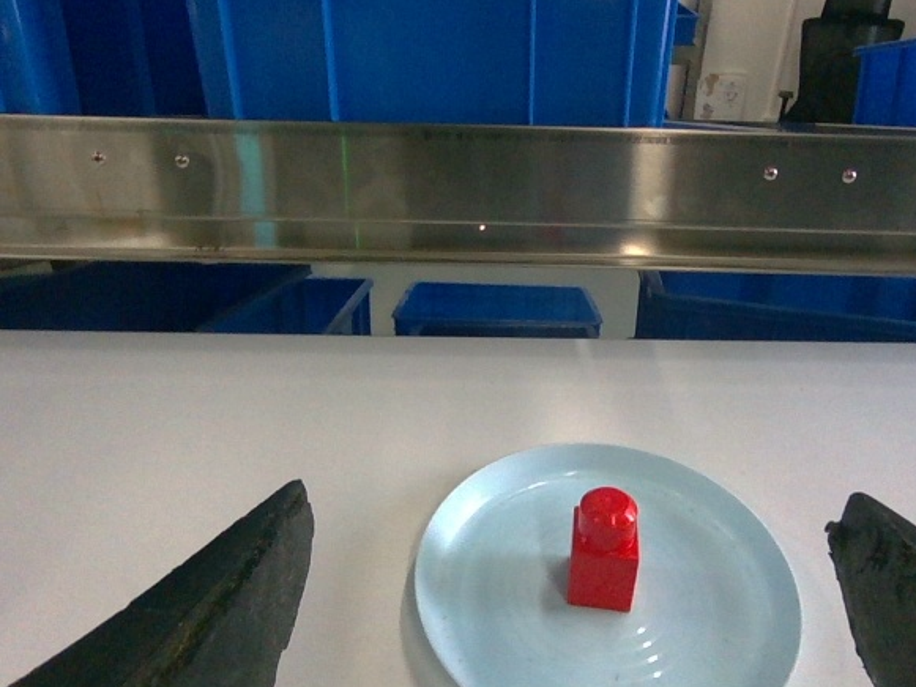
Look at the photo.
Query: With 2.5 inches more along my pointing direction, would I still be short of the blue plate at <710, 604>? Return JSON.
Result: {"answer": true}
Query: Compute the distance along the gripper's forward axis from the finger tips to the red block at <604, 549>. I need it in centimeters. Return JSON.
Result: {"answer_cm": 13.2}
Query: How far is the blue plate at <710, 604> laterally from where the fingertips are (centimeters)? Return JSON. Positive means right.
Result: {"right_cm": 8.5}
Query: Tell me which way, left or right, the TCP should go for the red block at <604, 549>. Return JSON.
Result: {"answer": "right"}
